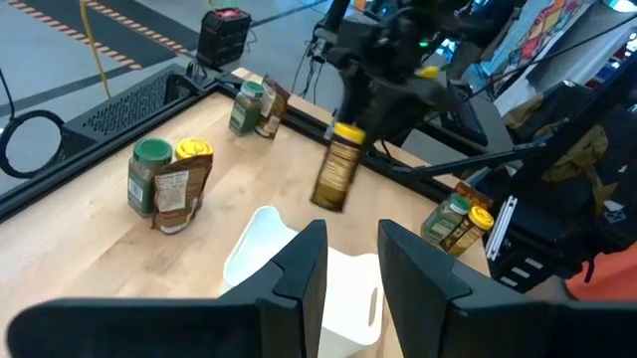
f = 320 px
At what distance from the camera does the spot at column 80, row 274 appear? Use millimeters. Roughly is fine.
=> 363 mm
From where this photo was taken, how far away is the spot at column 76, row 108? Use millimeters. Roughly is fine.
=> 1682 mm
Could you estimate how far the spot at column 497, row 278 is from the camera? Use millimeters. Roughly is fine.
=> 684 mm
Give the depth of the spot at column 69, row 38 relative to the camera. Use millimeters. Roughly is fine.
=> 2112 mm
